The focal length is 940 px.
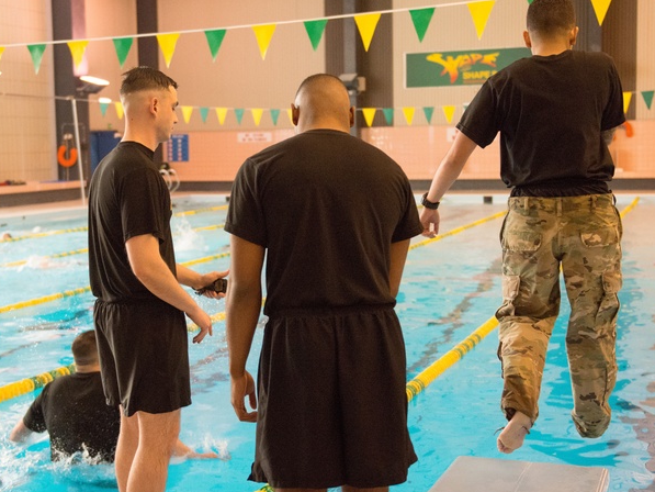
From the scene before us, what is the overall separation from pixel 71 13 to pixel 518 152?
2036 cm

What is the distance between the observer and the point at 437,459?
5.32m

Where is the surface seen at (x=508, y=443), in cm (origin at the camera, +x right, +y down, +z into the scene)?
(61, 66, 317)

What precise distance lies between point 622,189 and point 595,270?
66.2 ft

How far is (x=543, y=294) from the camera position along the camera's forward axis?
3.49 meters

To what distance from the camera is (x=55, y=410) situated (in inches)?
167

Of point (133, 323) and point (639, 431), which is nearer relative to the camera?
point (133, 323)

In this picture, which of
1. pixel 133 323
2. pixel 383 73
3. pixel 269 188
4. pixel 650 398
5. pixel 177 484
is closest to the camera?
pixel 269 188

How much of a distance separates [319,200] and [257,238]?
0.19m

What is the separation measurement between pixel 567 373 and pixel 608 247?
3.76m

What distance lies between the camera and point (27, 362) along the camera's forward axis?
719 cm

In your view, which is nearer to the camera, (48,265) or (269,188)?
(269,188)

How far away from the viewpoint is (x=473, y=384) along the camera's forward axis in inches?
263

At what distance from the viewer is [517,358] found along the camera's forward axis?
3.31 metres

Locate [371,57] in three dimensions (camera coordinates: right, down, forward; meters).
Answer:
(1.12, -4.83, 24.13)

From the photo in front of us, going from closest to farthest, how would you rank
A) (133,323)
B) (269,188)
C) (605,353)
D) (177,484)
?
(269,188)
(133,323)
(605,353)
(177,484)

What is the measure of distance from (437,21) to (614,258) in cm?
2083

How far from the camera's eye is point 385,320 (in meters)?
2.40

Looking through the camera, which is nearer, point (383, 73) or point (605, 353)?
point (605, 353)

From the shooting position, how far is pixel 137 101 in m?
2.94

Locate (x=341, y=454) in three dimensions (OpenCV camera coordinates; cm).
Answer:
(4, 52, 237)

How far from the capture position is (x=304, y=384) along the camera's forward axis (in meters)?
2.32

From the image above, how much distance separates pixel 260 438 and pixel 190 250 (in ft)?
37.3
